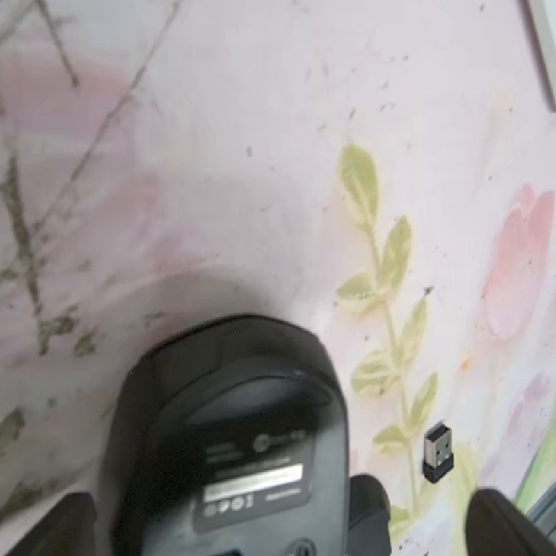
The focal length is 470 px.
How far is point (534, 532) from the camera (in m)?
0.080
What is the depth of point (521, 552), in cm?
7.6
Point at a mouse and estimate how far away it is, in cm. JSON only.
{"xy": [235, 497], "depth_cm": 9.6}
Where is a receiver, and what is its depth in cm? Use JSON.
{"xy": [438, 451], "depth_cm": 19.6}
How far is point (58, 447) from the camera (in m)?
0.102
